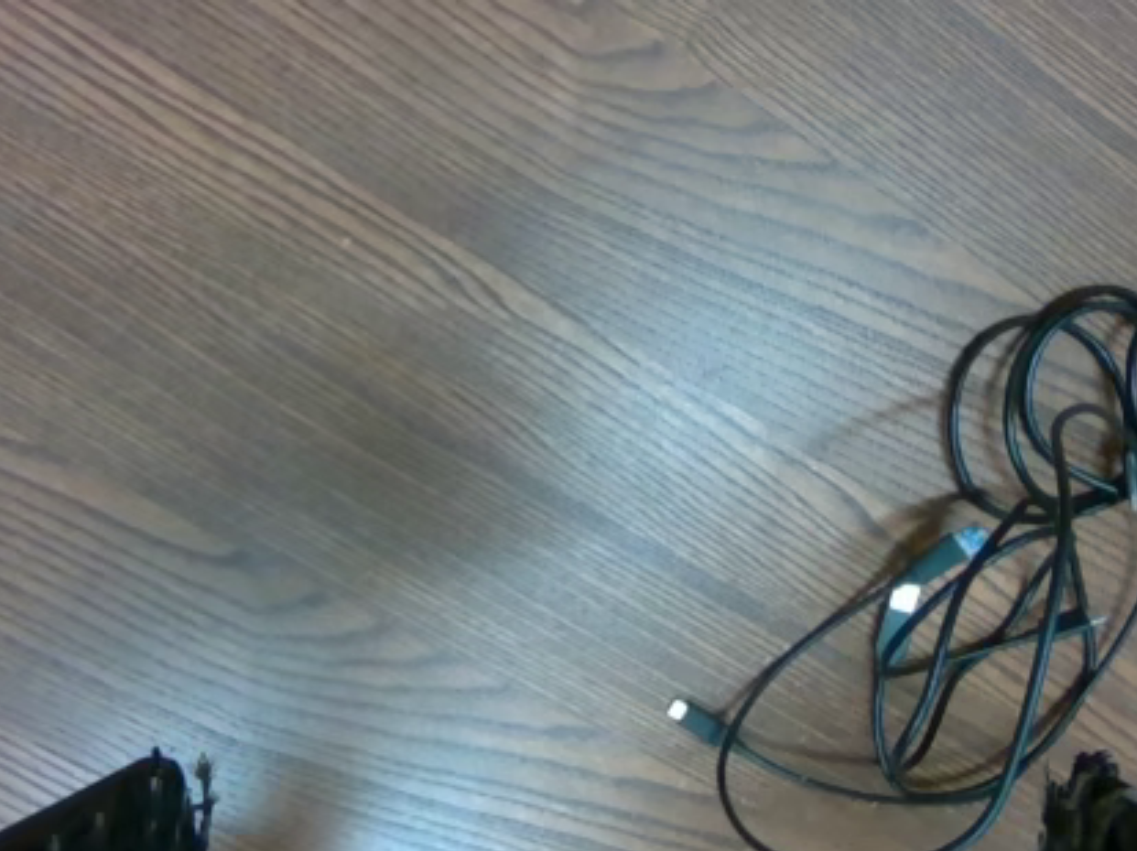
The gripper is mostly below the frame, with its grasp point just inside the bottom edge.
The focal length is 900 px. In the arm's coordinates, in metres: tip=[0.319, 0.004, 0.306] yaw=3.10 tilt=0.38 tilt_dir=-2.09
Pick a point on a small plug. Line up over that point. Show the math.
Small plug: pixel (696, 717)
Going straight down, the gripper lands at: (508, 484)
Gap right in the picture ~ 0.088 m
Gap up in the picture ~ -0.112 m
Picture right, in the arm's axes = (cos(yaw), sin(yaw)) = (cos(3.10), sin(3.10)) = (-0.999, 0.042)
Picture up, in the arm's axes = (-sin(yaw), cos(yaw)) = (-0.042, -0.999)
Move = gap right * picture right + gap up * picture up = 0.088 * (-0.999, 0.042) + (-0.112) * (-0.042, -0.999) = (-0.083, 0.116) m
New position = tip + move = (0.319, 0.004) + (-0.083, 0.116) = (0.236, 0.120) m
Length of the move = sqrt((-0.083)**2 + 0.116**2) = 0.143 m
Lined up before the move (within 0.02 m)? 0.143 >= 0.02, so no
